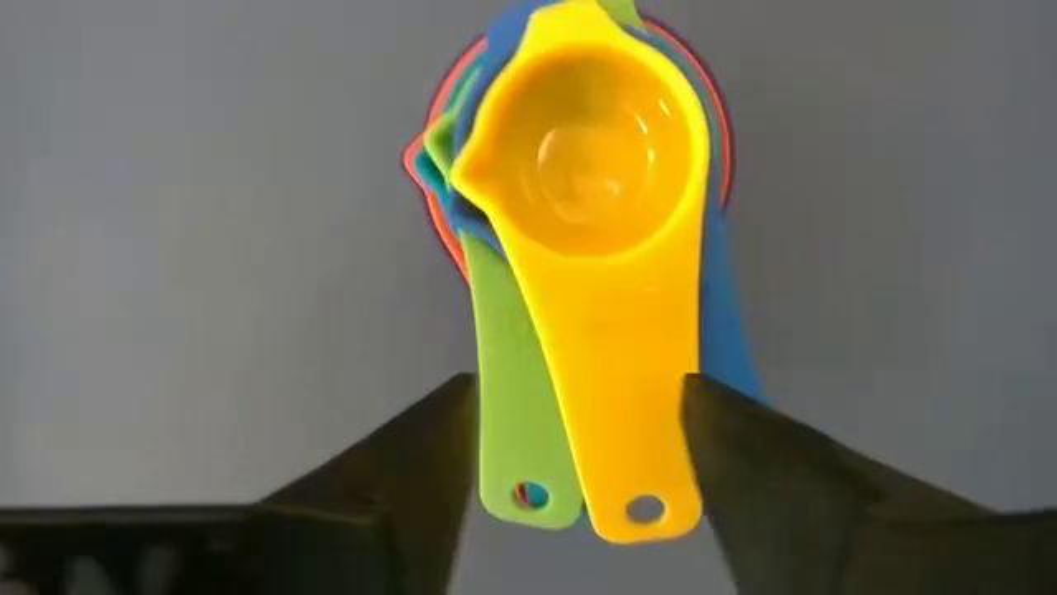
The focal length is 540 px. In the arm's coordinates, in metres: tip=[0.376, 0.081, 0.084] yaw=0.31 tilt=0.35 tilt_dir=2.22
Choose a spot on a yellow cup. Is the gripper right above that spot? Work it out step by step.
Yellow cup: pixel (582, 149)
Going straight down, the gripper lands at: (584, 386)
Offset right in the picture ≈ -0.001 m
Offset up in the picture ≈ 0.054 m
Picture right, in the arm's axes = (cos(yaw), sin(yaw)) = (cos(0.31), sin(0.31)) = (0.952, 0.305)
Picture up, in the arm's axes = (-sin(yaw), cos(yaw)) = (-0.305, 0.952)
Move = offset right × picture right + offset up × picture up = -0.001 × (0.952, 0.305) + 0.054 × (-0.305, 0.952) = (-0.017, 0.051) m
Goal = tip + move = (0.376, 0.081) + (-0.017, 0.051) = (0.359, 0.132) m
Distance to move = √((-0.017)² + 0.051²) = 0.054 m
Lined up (within 0.02 m)? 0.054 ≥ 0.02, so no
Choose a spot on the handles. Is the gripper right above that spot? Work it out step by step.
Handles: pixel (582, 447)
Going straight down, the gripper lands at: (584, 386)
Offset right in the picture ≈ 0.000 m
Offset up in the picture ≈ -0.015 m
Picture right, in the arm's axes = (cos(yaw), sin(yaw)) = (cos(0.31), sin(0.31)) = (0.952, 0.305)
Picture up, in the arm's axes = (-sin(yaw), cos(yaw)) = (-0.305, 0.952)
Move = offset right × picture right + offset up × picture up = 0.000 × (0.952, 0.305) + (-0.015) × (-0.305, 0.952) = (0.005, -0.014) m
Goal = tip + move = (0.376, 0.081) + (0.005, -0.014) = (0.381, 0.067) m
Distance to move = √(0.005² + (-0.014)²) = 0.015 m
Lined up (within 0.02 m)? 0.015 < 0.02, so yes
